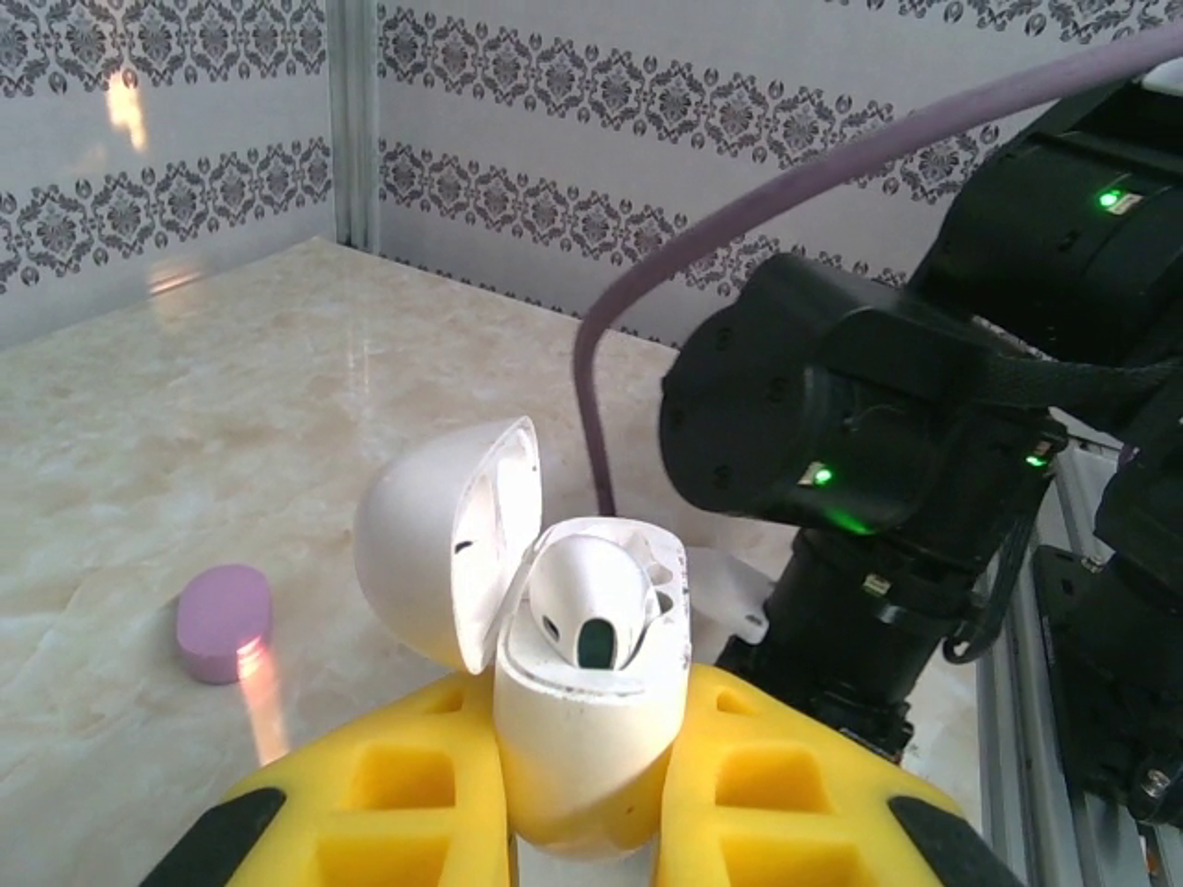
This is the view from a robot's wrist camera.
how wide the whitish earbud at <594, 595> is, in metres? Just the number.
0.013
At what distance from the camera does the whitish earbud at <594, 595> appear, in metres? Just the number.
0.073
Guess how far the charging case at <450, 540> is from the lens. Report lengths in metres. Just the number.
0.069
